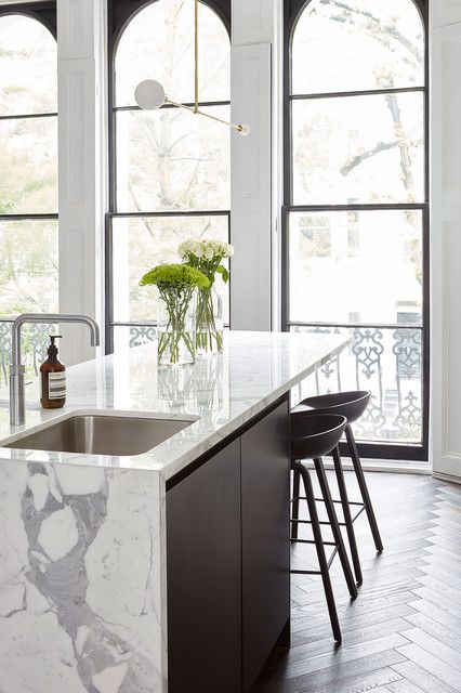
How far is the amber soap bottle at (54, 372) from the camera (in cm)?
239.3
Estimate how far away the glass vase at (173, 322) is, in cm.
328.7
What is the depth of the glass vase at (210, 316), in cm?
362.9
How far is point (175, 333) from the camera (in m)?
3.260
